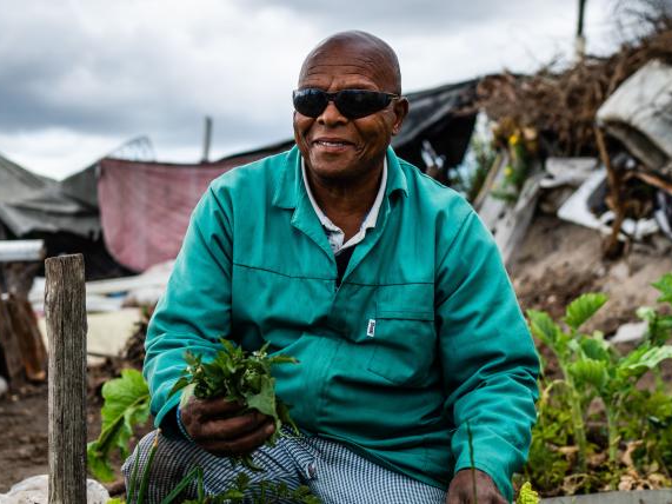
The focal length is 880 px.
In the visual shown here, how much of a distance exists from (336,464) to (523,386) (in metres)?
0.50

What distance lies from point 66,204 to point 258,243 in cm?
1472

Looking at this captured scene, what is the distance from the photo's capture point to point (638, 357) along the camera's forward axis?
11.4ft

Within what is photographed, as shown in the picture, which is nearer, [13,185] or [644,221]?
[644,221]

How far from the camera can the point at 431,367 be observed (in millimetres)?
2344

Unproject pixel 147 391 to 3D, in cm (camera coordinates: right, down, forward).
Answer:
(-65, 48, 307)

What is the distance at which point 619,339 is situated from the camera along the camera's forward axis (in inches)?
244

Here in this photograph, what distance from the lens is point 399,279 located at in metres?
2.25

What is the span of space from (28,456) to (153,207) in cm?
913

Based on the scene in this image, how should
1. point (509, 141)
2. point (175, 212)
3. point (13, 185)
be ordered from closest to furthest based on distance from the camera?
point (509, 141)
point (175, 212)
point (13, 185)

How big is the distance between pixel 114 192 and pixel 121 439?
11.9m

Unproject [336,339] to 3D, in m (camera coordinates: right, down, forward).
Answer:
(0.00, 0.22, 2.22)

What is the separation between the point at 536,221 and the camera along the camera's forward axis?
8.93m

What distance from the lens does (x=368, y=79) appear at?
226 centimetres

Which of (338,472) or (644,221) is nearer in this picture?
(338,472)

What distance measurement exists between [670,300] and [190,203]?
980 cm

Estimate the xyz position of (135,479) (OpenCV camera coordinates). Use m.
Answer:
(-0.47, 0.54, 2.09)

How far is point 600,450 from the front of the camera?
156 inches

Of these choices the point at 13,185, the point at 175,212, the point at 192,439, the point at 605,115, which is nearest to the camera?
the point at 192,439

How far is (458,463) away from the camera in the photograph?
2110mm

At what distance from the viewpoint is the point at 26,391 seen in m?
6.45

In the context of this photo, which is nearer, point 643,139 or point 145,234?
point 643,139

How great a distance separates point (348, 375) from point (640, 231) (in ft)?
18.6
